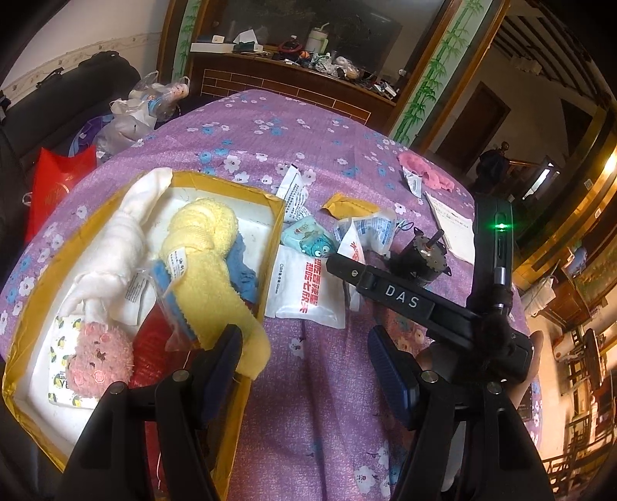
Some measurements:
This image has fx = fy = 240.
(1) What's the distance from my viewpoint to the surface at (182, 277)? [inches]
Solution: 4.9 inches
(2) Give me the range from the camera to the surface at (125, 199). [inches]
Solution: 6.9 inches
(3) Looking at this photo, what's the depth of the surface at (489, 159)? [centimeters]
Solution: 216.4 centimeters
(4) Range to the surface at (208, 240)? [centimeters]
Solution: 14.8 centimeters
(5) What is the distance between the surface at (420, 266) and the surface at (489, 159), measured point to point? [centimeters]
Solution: 328.7 centimeters
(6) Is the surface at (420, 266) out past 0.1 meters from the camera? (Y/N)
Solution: Y
